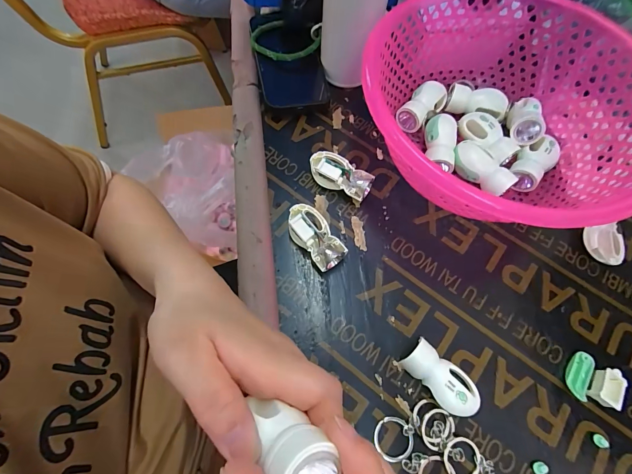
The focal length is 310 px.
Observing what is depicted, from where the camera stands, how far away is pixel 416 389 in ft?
0.85

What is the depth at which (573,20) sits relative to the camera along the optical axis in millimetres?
306

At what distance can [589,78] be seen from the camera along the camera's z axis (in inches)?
12.37

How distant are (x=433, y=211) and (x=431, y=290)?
0.09m

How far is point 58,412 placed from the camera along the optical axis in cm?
18.6

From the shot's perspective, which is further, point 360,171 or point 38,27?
point 38,27

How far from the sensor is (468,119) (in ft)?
1.11

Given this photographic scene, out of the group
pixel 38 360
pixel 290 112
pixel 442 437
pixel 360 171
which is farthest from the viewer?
pixel 290 112

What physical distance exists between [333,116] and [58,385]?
0.34 metres

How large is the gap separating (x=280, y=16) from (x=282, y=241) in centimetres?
29.4

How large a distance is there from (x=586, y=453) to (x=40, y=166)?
47.4 centimetres

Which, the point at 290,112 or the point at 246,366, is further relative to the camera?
the point at 290,112

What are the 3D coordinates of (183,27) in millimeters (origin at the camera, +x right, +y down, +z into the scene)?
(-368, -583, 874)

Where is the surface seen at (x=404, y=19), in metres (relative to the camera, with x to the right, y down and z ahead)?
(0.084, -0.206, 0.299)

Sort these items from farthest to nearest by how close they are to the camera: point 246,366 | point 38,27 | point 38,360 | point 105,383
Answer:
point 38,27 > point 105,383 > point 38,360 > point 246,366

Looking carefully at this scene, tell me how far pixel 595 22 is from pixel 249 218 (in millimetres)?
374

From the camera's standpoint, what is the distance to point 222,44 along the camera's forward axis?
1.30 metres

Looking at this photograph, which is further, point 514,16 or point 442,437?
point 514,16

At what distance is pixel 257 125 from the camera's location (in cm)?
34.3

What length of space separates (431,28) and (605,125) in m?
0.20

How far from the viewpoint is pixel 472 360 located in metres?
0.27

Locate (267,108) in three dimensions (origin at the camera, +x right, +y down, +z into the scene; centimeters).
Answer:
(-5.5, -14.7, 36.1)

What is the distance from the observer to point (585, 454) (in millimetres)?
245
